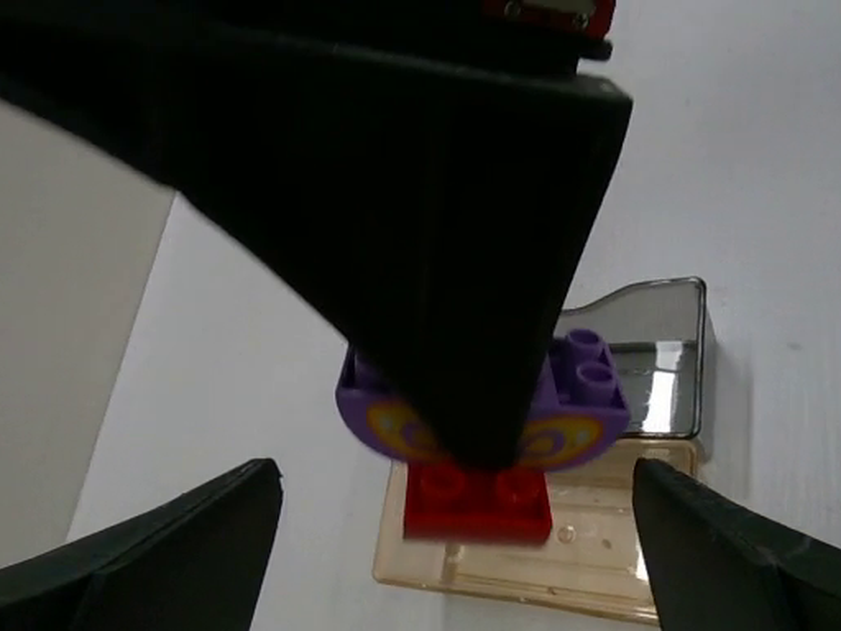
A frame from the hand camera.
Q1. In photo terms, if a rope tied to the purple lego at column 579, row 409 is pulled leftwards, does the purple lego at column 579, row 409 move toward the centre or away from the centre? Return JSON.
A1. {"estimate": "toward the centre"}

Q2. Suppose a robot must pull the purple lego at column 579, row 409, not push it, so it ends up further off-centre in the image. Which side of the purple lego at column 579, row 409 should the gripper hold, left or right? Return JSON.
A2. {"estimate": "right"}

